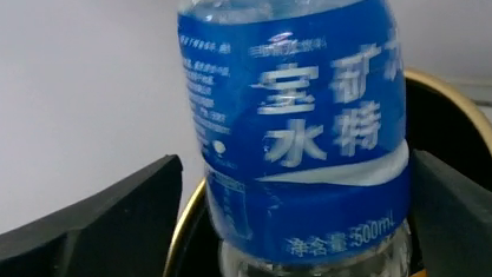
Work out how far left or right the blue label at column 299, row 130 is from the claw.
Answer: 2 mm right
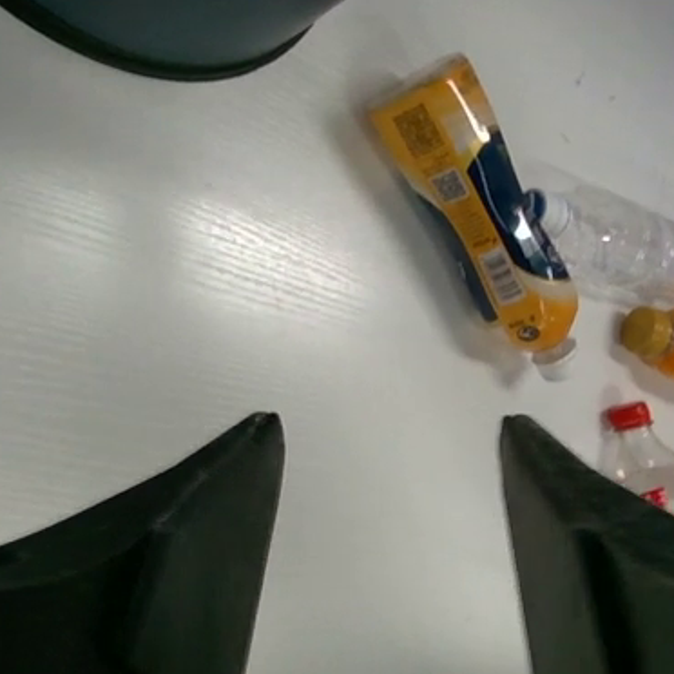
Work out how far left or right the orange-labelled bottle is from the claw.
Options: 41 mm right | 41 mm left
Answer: 41 mm right
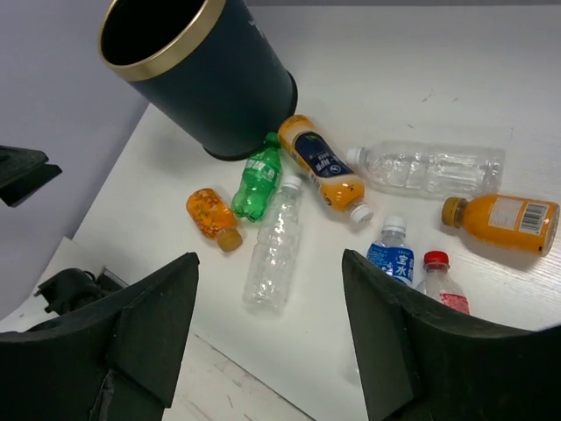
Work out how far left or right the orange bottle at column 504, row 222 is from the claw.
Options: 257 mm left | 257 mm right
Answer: 257 mm right
